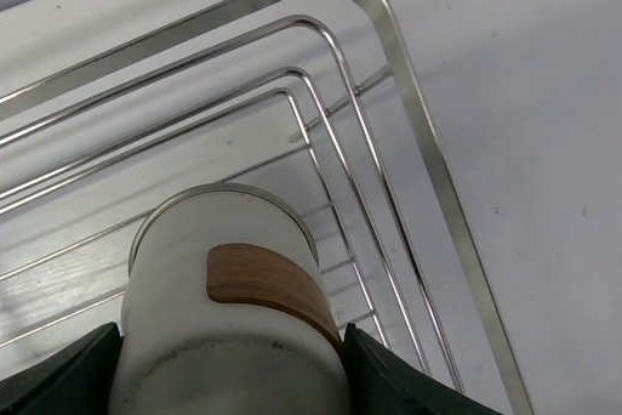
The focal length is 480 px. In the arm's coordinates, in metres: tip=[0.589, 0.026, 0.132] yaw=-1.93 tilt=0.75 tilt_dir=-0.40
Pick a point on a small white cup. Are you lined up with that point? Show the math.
Small white cup: at (227, 367)
Where the gripper would land if lowered vertically: (231, 338)
Offset right in the image ≈ -0.001 m
Offset up in the image ≈ 0.003 m
Image right, in the arm's axes = (cos(yaw), sin(yaw)) = (cos(-1.93), sin(-1.93)) = (-0.352, -0.936)
Image up, in the arm's axes = (-sin(yaw), cos(yaw)) = (0.936, -0.352)
Move = offset right * image right + offset up * image up = -0.001 * (-0.352, -0.936) + 0.003 * (0.936, -0.352) = (0.003, 0.000) m
Target = tip + move = (0.589, 0.026) + (0.003, 0.000) = (0.592, 0.026) m
Distance to move = sqrt(0.003^2 + 0.000^2) = 0.003 m
Lined up (within 0.02 m)? 0.003 < 0.02, so yes
